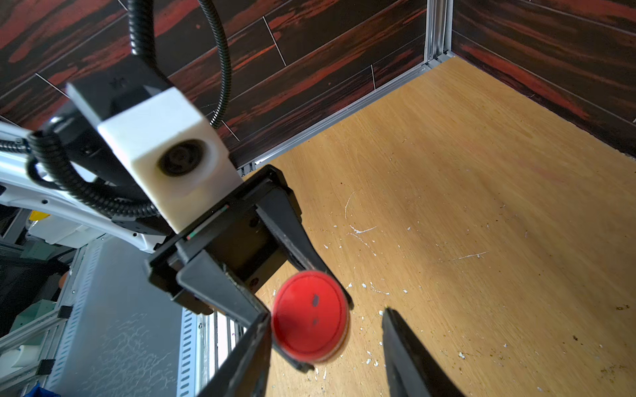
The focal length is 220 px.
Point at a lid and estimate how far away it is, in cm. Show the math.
Location: (309, 316)
Endpoints: (272, 313), (349, 322)
Apparent size = sqrt((349 - 272)**2 + (322 - 313)**2) = 78 px
Real size ~ 3.3 cm
Depth = focal length * real size / apparent size = 220 * 3.3 / 78 = 9.3 cm
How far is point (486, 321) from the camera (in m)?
0.318
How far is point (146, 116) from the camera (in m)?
0.077
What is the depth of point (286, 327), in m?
0.093
